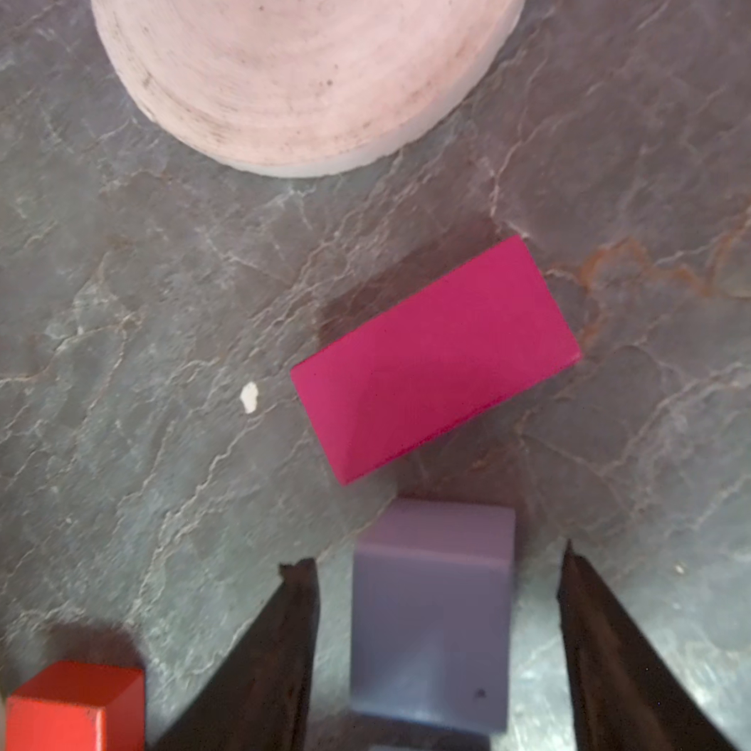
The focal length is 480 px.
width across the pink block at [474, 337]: 0.028 m
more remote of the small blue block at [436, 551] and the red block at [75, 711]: the red block
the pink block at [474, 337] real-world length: 0.059 m
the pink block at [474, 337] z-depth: 0.103 m
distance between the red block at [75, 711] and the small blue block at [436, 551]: 0.105 m
